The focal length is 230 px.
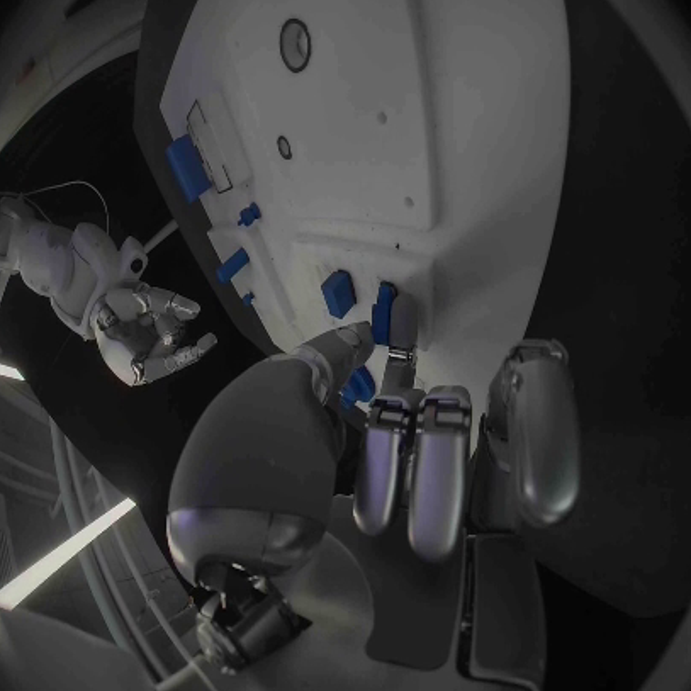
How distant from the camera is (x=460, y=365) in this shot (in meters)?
0.137

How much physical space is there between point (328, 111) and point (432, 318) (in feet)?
0.334

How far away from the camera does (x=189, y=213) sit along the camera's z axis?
36.8 centimetres

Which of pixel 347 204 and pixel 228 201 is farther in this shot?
pixel 228 201

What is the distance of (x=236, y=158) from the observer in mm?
153

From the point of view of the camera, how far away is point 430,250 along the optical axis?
4.25 inches

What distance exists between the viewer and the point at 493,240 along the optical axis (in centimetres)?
8.2

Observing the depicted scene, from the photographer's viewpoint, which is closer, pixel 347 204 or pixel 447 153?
pixel 447 153

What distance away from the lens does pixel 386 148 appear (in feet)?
0.274

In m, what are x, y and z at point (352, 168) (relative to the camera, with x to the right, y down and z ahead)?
(0.003, -0.069, 0.100)

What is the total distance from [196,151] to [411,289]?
0.822 ft

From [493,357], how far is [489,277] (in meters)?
0.041

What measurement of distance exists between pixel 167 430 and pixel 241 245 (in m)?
1.200

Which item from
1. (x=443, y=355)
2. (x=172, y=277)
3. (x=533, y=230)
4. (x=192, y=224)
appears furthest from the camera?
(x=172, y=277)

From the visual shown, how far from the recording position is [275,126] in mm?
111

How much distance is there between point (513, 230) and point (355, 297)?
10.5 cm

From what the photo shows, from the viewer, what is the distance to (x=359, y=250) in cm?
13.3

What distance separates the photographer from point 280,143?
0.118 metres

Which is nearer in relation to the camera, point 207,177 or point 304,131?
point 304,131

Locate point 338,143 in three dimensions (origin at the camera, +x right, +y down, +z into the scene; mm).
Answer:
(-3, -78, 96)

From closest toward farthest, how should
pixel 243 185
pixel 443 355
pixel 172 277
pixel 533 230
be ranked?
pixel 533 230
pixel 443 355
pixel 243 185
pixel 172 277

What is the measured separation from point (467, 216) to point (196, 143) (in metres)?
0.244

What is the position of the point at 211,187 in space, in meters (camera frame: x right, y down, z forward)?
(-0.162, -0.157, 0.231)
